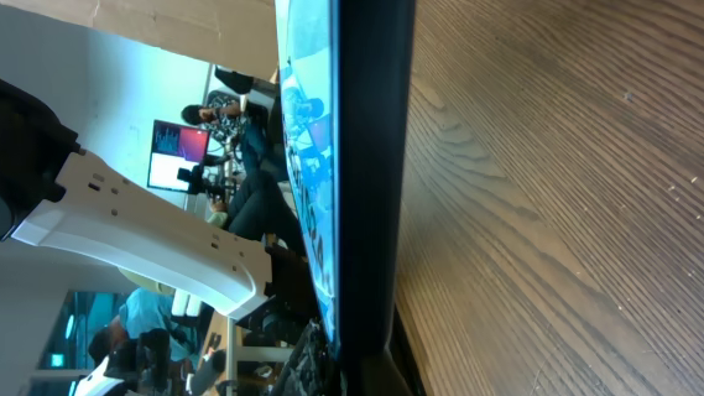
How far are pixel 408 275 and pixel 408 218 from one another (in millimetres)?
65

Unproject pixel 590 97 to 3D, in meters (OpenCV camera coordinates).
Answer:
(0.163, -0.069, 0.271)

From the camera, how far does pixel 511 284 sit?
0.306 metres

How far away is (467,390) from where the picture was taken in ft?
1.079

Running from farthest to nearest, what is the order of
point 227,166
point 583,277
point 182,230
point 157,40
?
1. point 227,166
2. point 157,40
3. point 182,230
4. point 583,277

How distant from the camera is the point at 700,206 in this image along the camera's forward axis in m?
0.202

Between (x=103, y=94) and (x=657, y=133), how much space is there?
13.722 ft

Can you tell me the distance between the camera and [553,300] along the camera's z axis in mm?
270

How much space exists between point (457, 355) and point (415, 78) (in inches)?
12.97

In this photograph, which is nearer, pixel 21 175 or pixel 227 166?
pixel 21 175

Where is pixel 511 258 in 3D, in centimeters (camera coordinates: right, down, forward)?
(12.4, 4.6, 31.0)

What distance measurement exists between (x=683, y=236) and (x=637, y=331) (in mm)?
56

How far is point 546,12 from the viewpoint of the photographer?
321 mm

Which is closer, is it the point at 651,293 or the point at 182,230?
the point at 651,293

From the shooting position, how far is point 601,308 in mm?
239

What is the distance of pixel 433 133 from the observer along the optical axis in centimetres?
44.4

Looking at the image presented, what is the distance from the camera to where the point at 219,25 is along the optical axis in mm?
767

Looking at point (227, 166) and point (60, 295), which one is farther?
point (60, 295)

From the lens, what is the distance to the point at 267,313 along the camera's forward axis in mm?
394

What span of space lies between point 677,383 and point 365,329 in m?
0.218

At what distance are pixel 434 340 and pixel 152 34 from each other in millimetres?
725

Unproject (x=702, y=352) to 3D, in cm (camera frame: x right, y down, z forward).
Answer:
(16.8, 7.4, 19.1)

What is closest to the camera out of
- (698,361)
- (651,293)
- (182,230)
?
(698,361)
